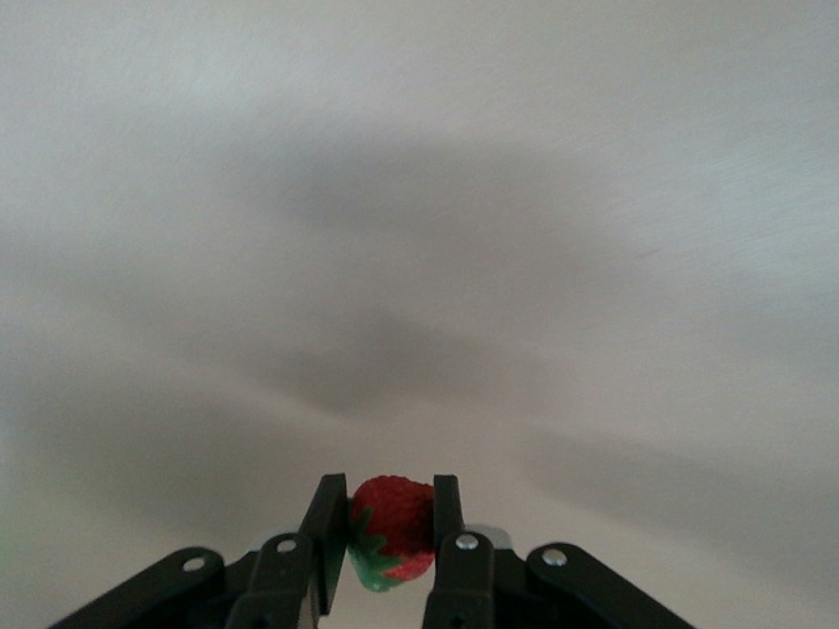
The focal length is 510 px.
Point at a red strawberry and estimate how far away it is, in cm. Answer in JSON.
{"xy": [395, 526], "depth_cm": 14.5}
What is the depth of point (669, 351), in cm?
21.3
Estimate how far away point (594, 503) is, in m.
0.237
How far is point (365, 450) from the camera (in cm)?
26.7
